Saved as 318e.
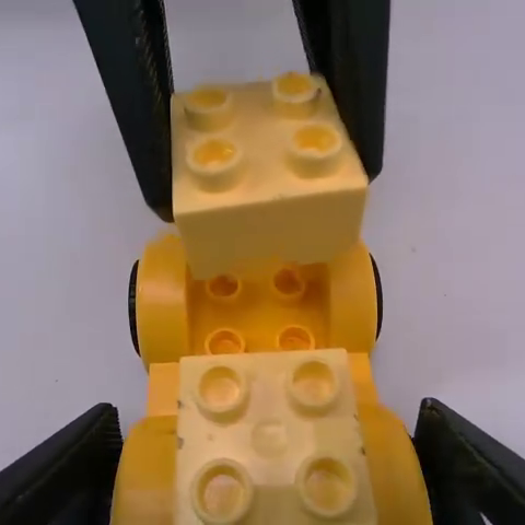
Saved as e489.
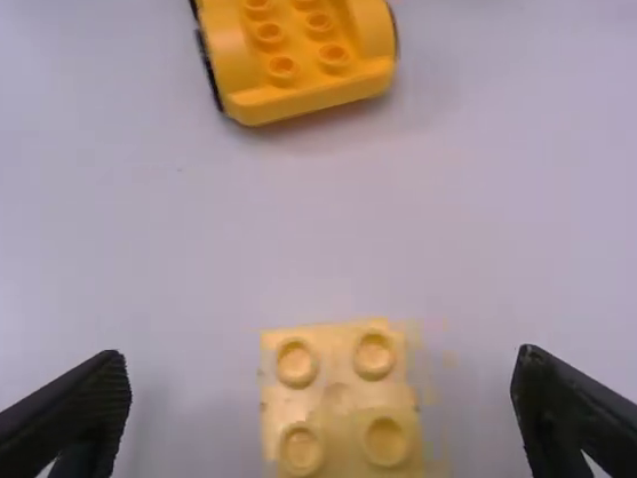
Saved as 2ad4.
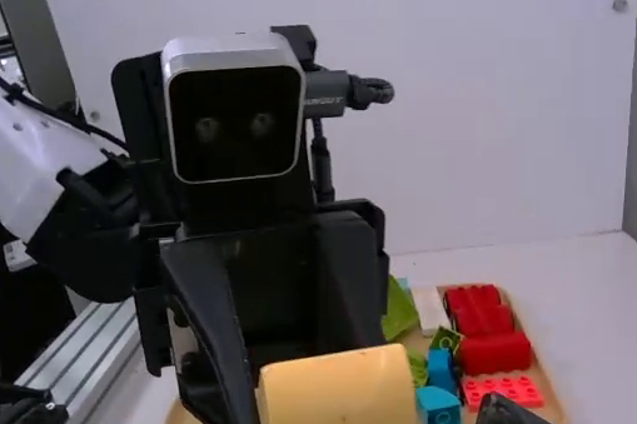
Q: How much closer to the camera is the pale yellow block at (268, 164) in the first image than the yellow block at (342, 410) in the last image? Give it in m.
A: 0.026 m
